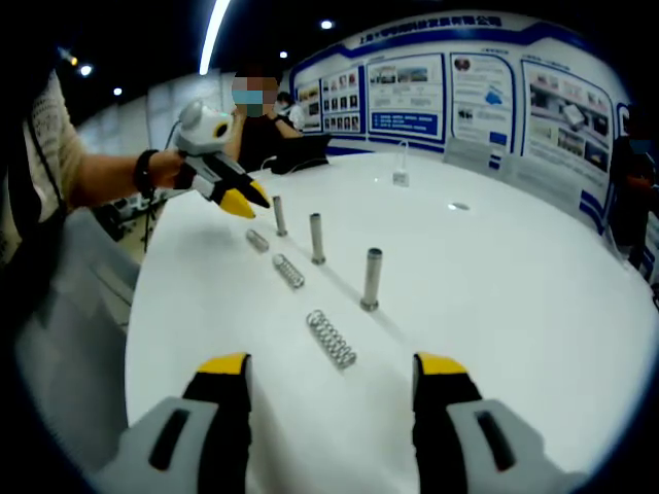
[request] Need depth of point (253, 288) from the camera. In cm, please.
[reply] 21.4
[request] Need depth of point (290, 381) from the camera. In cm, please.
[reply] 13.1
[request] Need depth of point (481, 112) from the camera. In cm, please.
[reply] 130.9
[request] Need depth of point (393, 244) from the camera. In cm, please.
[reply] 27.7
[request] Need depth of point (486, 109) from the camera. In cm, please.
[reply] 124.6
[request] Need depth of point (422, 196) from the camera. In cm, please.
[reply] 44.7
